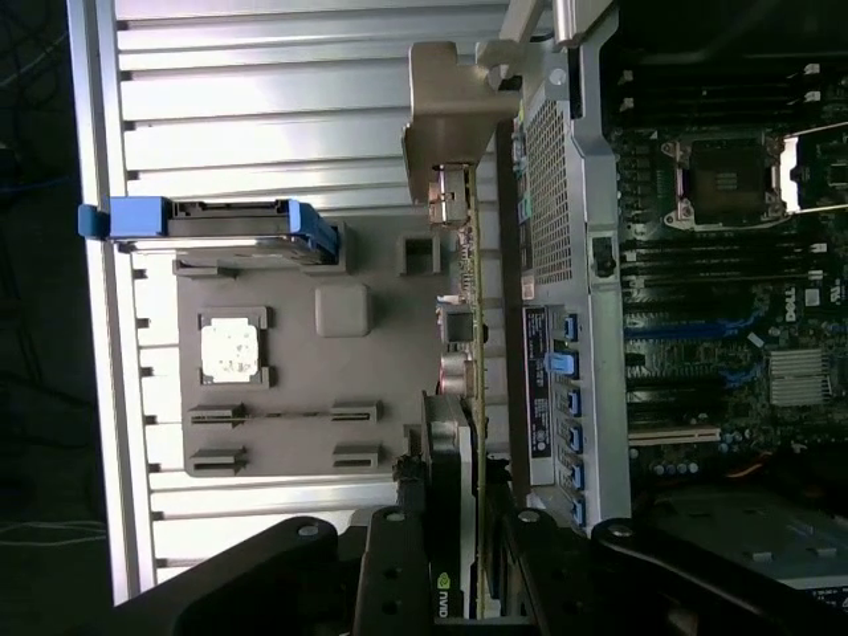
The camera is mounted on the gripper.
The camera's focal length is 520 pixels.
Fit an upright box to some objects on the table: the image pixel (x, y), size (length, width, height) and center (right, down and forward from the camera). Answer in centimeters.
1. silver computer case: [571, 167], [30.7, 3.5, 15.7], [8.5, -1.4, 33.6] cm

